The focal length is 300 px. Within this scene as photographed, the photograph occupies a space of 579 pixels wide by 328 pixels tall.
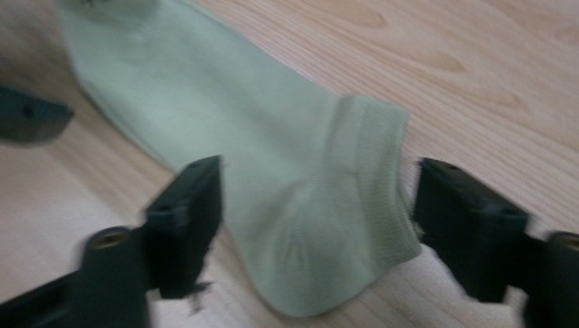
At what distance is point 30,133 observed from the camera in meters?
0.089

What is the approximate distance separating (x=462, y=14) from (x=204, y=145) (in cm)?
16.7

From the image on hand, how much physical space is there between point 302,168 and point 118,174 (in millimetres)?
87

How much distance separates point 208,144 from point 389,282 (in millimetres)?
103

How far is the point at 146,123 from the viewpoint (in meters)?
0.147

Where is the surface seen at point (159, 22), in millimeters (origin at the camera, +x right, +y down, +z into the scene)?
(-70, -76, 158)

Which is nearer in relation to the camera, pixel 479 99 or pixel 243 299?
pixel 243 299

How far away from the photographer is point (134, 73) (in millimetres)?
153

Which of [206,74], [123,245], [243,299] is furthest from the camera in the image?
[206,74]

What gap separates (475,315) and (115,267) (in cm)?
13.8

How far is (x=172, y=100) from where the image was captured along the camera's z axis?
15.1 cm

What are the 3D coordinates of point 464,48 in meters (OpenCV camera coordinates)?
(0.099, -0.065, 0.166)

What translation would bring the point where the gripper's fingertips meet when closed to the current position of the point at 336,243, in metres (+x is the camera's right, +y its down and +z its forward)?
(0.012, 0.029, 0.019)

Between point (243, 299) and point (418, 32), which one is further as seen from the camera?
point (418, 32)

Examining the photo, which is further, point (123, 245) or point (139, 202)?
point (139, 202)

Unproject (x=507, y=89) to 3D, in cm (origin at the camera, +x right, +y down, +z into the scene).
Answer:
(11.7, -4.0, 15.8)

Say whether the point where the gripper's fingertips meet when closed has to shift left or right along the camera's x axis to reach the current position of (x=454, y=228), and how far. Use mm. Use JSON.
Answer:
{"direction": "right", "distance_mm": 34}

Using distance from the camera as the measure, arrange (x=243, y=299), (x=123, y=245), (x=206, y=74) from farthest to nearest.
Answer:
1. (x=206, y=74)
2. (x=243, y=299)
3. (x=123, y=245)

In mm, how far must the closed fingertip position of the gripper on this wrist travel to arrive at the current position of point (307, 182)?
25

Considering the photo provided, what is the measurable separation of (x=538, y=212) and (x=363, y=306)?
0.094m

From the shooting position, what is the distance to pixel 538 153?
147mm

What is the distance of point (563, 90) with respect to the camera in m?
0.159

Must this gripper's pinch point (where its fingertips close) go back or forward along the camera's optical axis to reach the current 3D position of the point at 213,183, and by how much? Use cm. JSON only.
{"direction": "back", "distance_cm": 2.7}

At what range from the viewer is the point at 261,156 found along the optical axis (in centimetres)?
14.1

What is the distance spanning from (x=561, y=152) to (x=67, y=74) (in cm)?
25.6

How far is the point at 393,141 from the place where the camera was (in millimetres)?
134

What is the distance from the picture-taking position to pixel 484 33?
17.0cm
